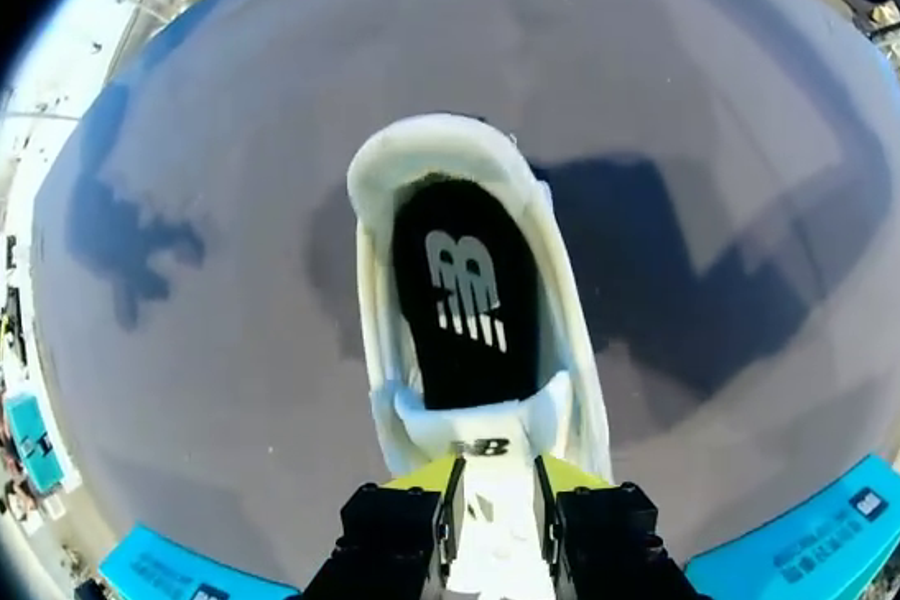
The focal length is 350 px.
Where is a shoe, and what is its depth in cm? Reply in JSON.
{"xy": [512, 321], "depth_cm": 15.8}
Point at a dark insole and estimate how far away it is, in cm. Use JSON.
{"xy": [464, 268], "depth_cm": 15.2}
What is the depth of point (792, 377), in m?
0.217
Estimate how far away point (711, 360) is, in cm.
20.9
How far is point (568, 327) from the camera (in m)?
0.110
